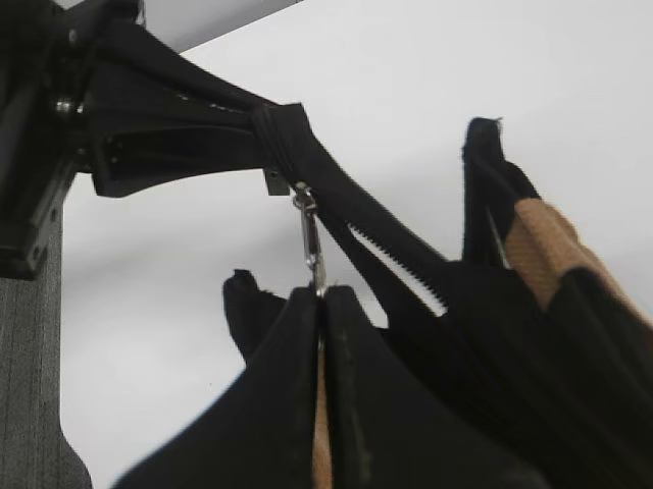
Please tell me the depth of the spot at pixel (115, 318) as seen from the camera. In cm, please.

roughly 38.9 cm

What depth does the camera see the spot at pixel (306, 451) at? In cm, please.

roughly 6.1 cm

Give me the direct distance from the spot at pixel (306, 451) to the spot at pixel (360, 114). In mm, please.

roughly 399 mm

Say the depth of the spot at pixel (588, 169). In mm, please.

roughly 342 mm

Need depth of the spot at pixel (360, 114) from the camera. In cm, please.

roughly 43.8 cm

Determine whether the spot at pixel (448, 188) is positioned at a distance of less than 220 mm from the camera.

no

